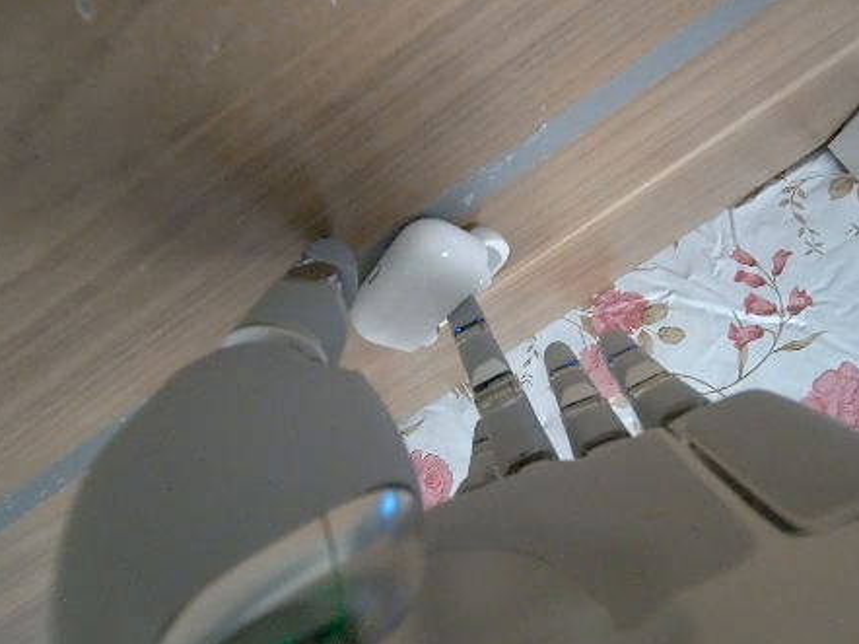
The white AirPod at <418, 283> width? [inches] 1.3 in
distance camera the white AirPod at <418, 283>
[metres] 0.160 m
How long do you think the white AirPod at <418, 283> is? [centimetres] 5.8 cm
